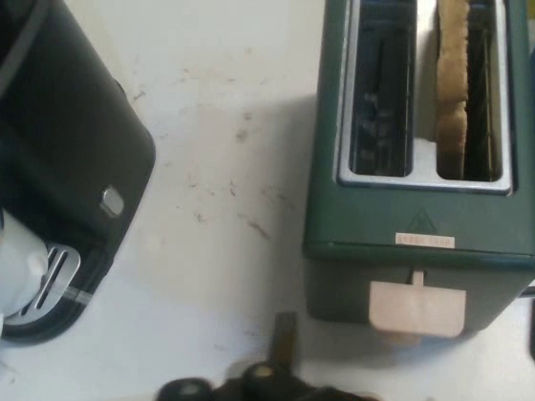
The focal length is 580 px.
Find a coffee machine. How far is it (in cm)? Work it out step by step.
Location: (77, 150)
Edges: (77, 25), (77, 318)
Size in the image = 318 − 25 = 293 px
True size ≈ 21.3 cm
Distance from the camera = focal length × true size ÷ size in the image = 580 × 21.3 ÷ 293 = 42.2 cm
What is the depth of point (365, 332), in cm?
43.8
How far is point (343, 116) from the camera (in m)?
0.329
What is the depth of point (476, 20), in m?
0.370
